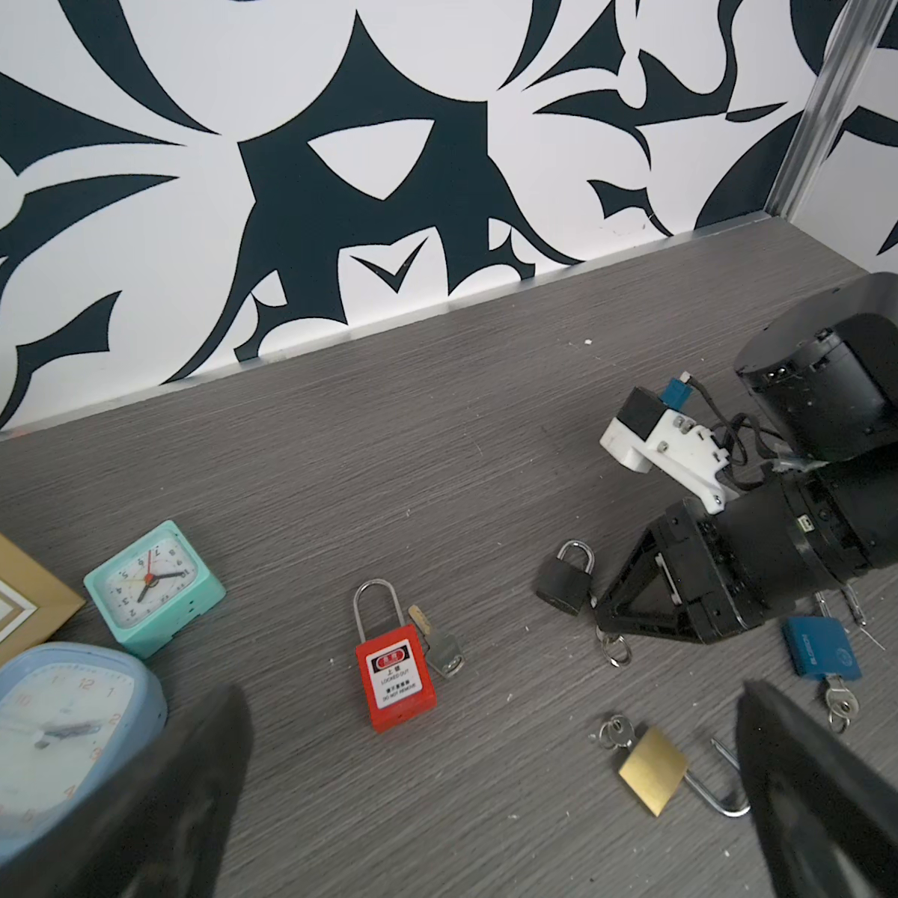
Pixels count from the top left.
The blue-grey clock at (28, 746) left or right of gripper?
left
Which way, up or down in the image, would the brass padlock at (653, 768) have to slide to end up at the black padlock at (563, 581)?
up
Answer right or left: where is the loose key at (440, 641) relative to the brass padlock at (653, 768) in the photo?
left
Distance check: which is farther from the gripper's fingertips, the teal clock at (152, 585) or the red padlock at (395, 675)?
the teal clock
